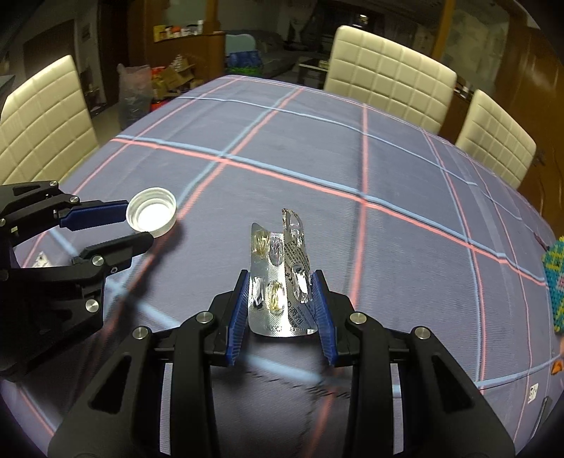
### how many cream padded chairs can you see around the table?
there are three cream padded chairs.

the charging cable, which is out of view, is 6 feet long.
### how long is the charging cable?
the charging cable is 6 feet long.

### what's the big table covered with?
a plaid cloth

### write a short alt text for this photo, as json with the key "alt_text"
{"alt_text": "black robot grippers holding small items over a table"}

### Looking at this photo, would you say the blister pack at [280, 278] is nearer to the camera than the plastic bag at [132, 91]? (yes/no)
Yes.

